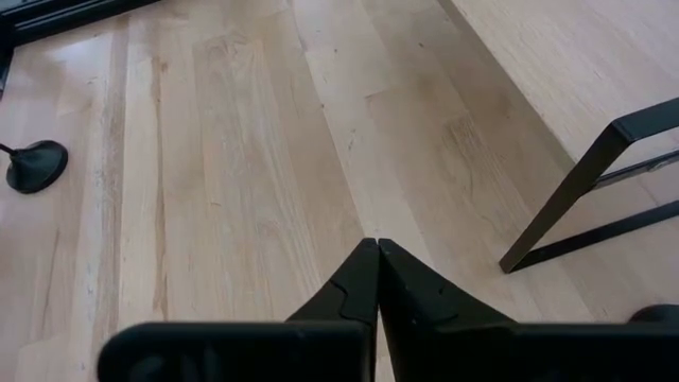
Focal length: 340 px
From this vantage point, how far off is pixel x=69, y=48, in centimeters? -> About 51.1 cm.
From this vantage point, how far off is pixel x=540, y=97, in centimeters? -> About 17.1 cm.
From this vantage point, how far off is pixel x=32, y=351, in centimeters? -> About 30.7 cm.
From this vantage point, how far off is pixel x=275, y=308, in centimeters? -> About 29.2 cm.
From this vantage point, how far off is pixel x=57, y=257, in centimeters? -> About 34.8 cm.
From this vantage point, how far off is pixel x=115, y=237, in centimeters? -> About 34.8 cm.
